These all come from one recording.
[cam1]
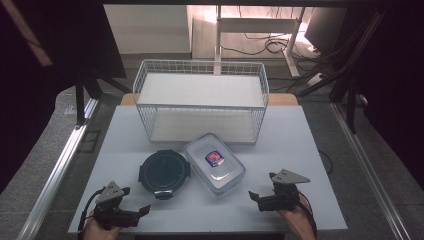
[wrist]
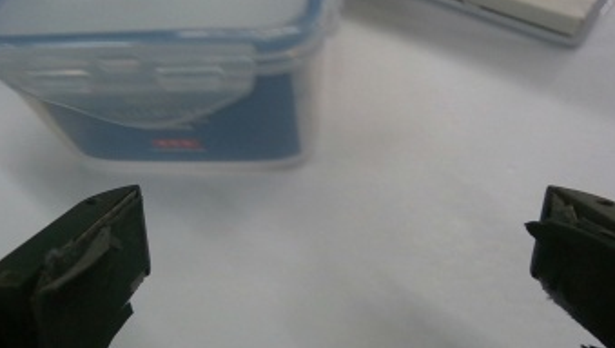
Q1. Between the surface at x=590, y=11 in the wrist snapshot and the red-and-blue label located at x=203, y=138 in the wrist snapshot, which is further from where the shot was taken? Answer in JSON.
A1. {"result": "surface at x=590, y=11 in the wrist snapshot"}

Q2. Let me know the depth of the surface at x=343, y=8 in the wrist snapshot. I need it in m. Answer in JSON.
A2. {"result_m": 0.242}

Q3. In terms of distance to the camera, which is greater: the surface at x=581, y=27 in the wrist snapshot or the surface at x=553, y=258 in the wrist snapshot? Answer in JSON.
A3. {"result": "surface at x=581, y=27 in the wrist snapshot"}

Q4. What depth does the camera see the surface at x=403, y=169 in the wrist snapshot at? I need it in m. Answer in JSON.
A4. {"result_m": 0.167}

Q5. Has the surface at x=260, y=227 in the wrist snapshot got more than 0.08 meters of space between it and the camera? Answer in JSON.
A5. {"result": true}

